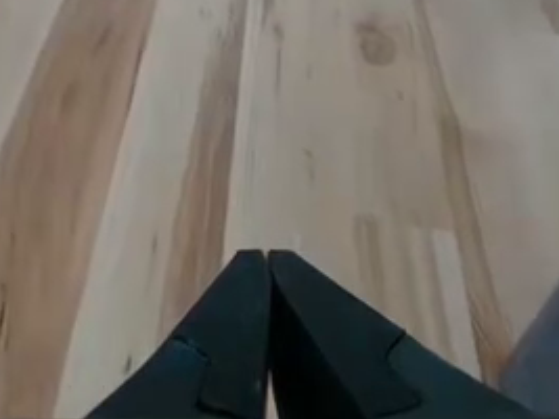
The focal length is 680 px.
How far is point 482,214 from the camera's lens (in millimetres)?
275

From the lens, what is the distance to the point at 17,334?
7.95 inches

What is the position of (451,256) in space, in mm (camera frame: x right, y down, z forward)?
(62, 17, 258)

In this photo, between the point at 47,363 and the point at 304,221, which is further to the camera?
the point at 304,221

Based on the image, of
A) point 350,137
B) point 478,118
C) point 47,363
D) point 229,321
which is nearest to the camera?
point 229,321

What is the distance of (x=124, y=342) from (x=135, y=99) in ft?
0.36

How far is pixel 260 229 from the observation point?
0.25 metres

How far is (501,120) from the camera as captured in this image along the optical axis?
31.4 cm

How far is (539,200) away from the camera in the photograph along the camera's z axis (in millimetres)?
286

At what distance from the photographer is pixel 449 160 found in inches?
11.45

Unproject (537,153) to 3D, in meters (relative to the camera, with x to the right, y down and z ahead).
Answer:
(0.110, -0.024, 0.304)

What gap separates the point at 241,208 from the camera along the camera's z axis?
0.25 meters

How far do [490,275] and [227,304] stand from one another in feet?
0.63

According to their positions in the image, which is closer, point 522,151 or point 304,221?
point 304,221

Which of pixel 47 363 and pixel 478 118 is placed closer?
pixel 47 363

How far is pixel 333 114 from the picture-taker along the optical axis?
11.57 inches

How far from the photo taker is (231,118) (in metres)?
0.28

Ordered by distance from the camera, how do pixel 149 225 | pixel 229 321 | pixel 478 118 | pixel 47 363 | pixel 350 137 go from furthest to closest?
pixel 478 118, pixel 350 137, pixel 149 225, pixel 47 363, pixel 229 321

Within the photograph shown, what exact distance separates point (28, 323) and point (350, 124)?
0.15 m

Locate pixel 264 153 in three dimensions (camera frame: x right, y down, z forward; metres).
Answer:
(-0.006, -0.022, 0.270)

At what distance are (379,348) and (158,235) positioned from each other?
17.1 centimetres

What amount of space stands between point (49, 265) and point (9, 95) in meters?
0.08

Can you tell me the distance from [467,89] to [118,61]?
0.16 meters
